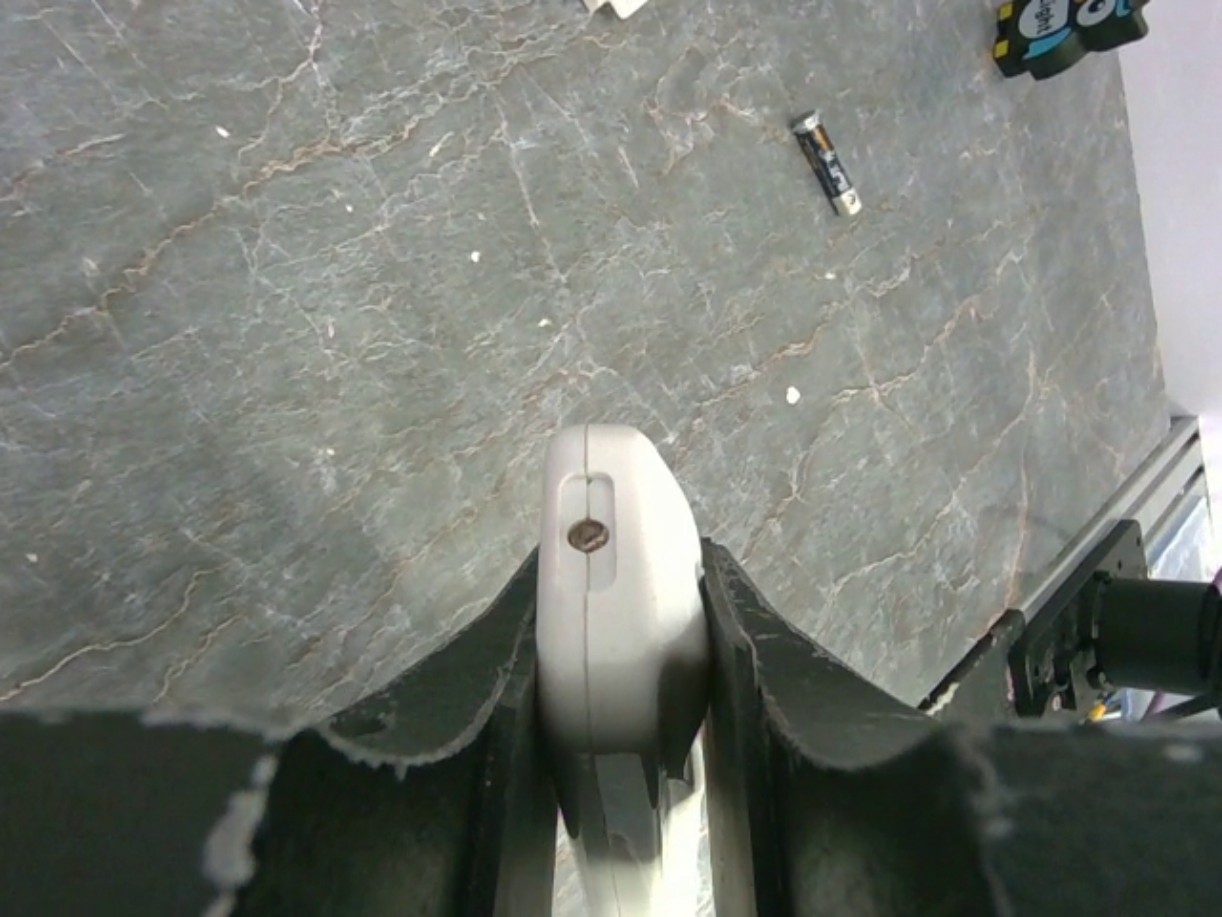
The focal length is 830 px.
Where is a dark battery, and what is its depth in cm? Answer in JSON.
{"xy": [816, 144], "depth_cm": 31.0}
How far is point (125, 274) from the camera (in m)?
0.16
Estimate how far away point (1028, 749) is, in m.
0.03
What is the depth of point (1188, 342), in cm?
66.2
